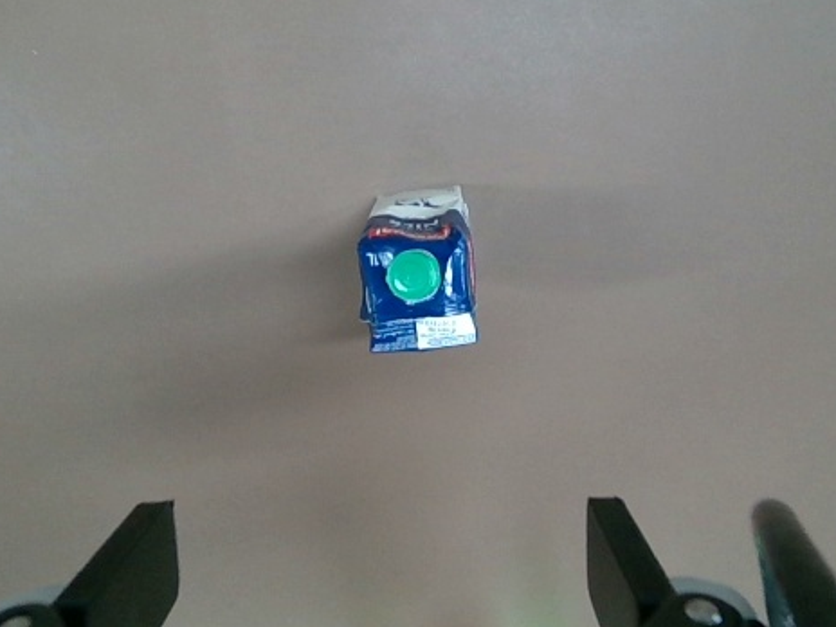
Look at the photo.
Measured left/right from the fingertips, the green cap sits 0.5 cm right.
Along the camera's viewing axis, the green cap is 43.0 cm out.
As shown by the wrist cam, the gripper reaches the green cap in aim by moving up.
